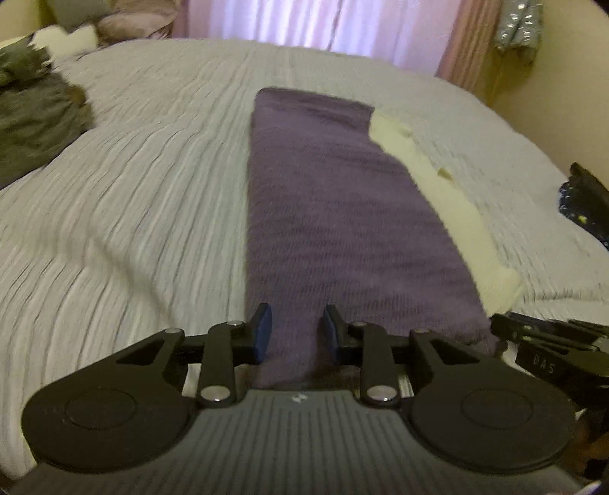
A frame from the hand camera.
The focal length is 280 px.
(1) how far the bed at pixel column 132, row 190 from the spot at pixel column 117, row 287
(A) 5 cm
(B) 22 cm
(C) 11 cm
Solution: C
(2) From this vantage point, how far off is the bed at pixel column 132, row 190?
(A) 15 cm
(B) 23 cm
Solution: B
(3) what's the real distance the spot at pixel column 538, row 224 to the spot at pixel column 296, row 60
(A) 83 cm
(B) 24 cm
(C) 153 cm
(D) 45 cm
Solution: A
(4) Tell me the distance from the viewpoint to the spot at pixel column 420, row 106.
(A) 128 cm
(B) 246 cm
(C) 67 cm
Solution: C
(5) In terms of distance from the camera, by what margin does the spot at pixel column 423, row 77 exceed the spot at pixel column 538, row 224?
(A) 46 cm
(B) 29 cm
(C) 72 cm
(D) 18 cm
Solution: C
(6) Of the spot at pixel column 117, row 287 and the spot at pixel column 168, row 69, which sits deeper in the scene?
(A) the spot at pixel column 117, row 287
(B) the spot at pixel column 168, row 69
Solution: B
